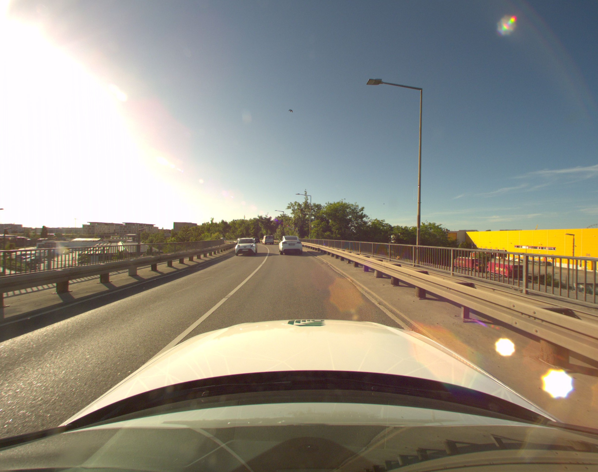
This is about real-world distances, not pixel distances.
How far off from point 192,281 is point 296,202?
44.2m

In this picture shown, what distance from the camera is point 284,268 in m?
10.9

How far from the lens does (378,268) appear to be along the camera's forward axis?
6.90 m

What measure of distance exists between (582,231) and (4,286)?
398ft

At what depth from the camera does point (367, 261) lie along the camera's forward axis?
810cm

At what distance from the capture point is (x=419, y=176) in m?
10.6

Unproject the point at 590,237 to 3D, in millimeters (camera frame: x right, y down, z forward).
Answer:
(92632, 933, 72173)

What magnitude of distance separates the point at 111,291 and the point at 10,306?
1.88 m

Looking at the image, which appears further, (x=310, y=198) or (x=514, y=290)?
(x=310, y=198)

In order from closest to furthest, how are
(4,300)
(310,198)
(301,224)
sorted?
(4,300), (310,198), (301,224)

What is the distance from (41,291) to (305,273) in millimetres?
7884

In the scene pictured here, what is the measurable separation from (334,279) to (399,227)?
43390 millimetres

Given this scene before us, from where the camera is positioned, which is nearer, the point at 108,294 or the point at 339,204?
the point at 108,294

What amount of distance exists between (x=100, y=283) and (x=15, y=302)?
214 cm

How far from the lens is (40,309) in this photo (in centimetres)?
484

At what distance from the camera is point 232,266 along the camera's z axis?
1215cm

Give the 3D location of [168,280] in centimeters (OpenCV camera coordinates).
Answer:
(-510, 172, 848)

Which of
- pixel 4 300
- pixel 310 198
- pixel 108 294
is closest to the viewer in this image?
pixel 4 300

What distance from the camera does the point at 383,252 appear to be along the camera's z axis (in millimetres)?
13590

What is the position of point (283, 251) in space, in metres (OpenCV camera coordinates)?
(-1.59, 1.32, 18.22)

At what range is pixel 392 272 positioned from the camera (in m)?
5.86

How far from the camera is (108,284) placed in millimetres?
7134

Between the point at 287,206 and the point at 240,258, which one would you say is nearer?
the point at 240,258
